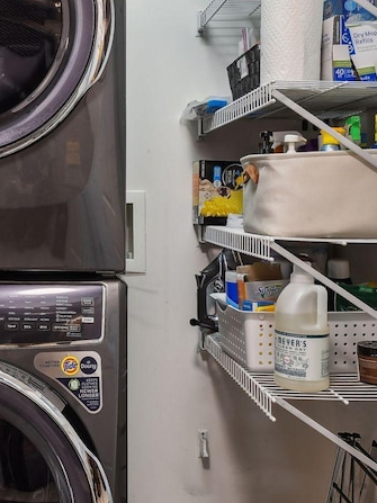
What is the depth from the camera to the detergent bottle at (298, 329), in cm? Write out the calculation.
Opposite edges: (306, 266), (305, 392)
Actual span parallel to the image plane ≈ 26.9 cm
Apparent span = √((306 - 305)² + (392 - 266)²) = 126 px
Focal length ≈ 660 px
Depth = focal length × actual span / apparent span = 660 × 26.9 / 126 = 140.9 cm
